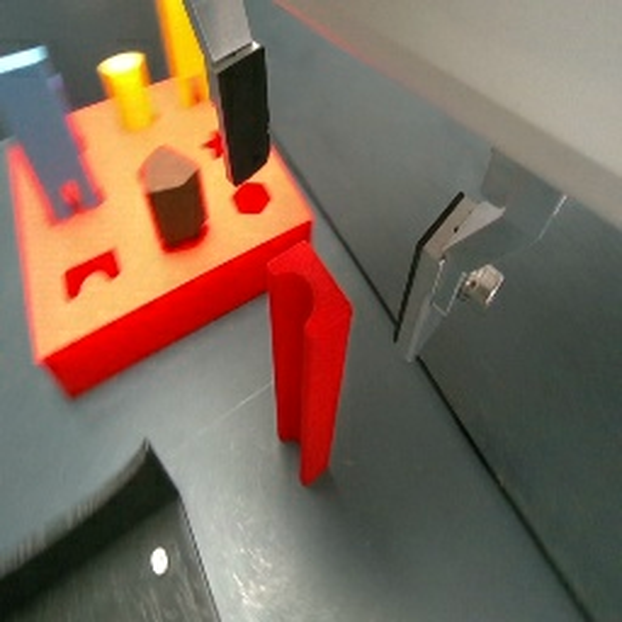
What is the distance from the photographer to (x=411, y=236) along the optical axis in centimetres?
33.5

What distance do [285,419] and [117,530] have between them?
12.3 centimetres

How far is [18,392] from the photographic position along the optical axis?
0.311 m

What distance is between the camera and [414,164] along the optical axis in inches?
13.31

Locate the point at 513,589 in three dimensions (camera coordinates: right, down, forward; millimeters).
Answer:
(142, 141, 253)

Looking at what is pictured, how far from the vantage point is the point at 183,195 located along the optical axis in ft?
0.935

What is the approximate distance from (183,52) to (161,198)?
161mm

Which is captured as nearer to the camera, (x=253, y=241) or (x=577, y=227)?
(x=577, y=227)

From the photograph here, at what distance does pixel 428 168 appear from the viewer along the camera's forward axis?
32.9 centimetres

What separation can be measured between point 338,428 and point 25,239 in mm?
290

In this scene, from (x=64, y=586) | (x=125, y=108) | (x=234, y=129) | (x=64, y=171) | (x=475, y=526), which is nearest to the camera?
(x=234, y=129)

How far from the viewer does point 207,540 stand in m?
0.264

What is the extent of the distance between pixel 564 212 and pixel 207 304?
278mm

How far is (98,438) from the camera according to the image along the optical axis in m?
0.295

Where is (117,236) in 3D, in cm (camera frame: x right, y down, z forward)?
(-15.8, -4.7, 32.1)

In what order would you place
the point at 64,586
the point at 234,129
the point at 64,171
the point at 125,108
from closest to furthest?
the point at 234,129, the point at 64,586, the point at 64,171, the point at 125,108

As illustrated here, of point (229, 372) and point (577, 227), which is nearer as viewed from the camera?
point (577, 227)

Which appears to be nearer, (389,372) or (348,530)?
(348,530)

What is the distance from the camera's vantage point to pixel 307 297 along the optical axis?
183 millimetres

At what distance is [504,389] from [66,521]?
0.294 meters

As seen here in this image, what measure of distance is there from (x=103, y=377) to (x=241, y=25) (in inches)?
10.37

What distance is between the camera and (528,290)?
0.895 feet

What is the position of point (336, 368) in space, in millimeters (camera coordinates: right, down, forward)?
(16, 22, 191)
